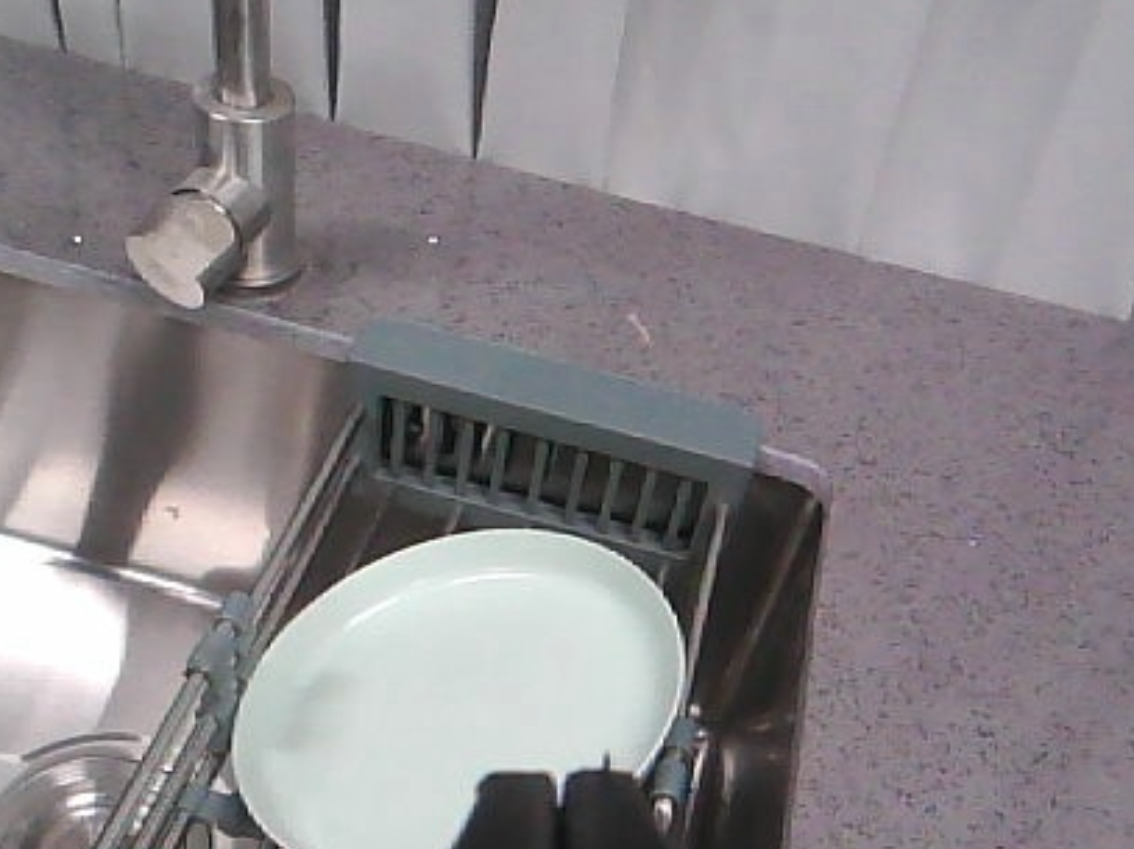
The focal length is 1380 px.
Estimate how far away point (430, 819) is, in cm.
51.9
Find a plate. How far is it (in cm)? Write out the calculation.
Pixel: (469, 655)
Edge pixels: (247, 801), (657, 588)
Apparent size = sqrt((657 - 247)^2 + (801 - 588)^2) = 462 px
Actual size ≈ 18.0 cm
Depth = focal length * actual size / apparent size = 1380 * 18.0 / 462 = 53.8 cm
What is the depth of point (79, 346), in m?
0.674
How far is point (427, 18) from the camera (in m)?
0.705
